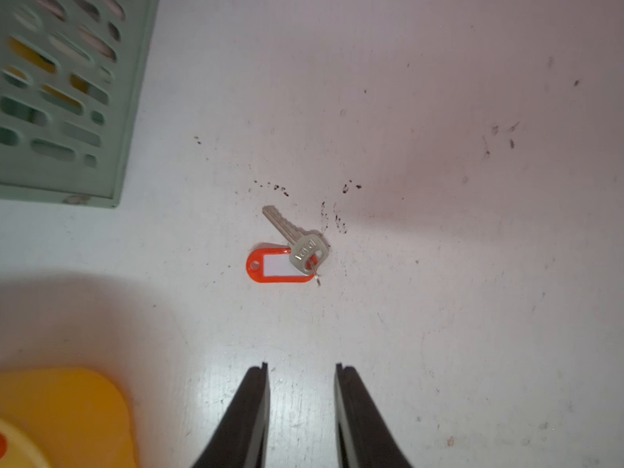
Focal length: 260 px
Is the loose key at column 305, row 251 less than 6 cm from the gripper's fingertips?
No
